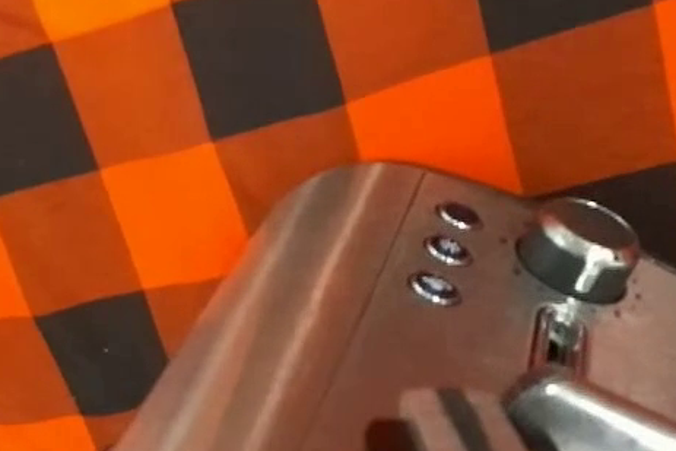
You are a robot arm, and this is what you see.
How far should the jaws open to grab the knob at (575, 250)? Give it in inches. about 1.0 inches
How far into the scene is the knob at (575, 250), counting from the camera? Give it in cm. about 24.4 centimeters
